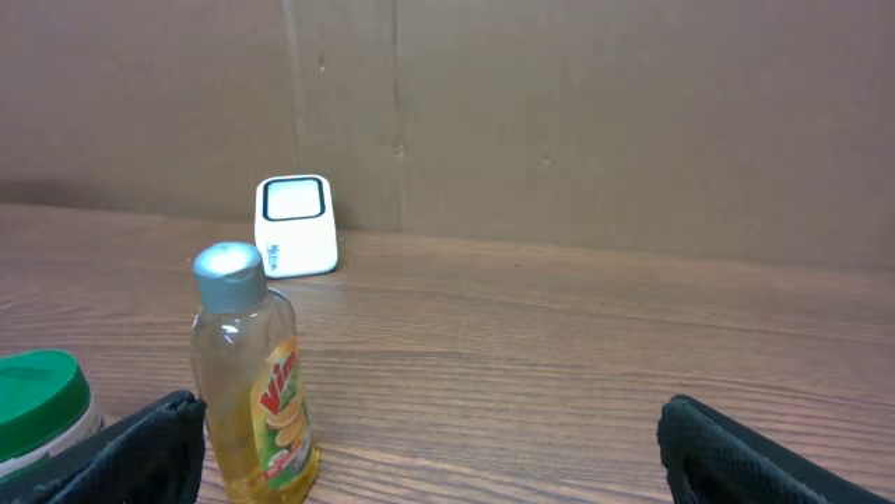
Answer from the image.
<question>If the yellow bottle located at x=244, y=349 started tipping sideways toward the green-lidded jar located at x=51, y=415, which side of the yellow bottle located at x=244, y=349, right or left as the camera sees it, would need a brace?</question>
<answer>left</answer>
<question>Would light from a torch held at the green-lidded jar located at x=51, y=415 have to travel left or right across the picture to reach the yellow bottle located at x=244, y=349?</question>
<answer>right</answer>
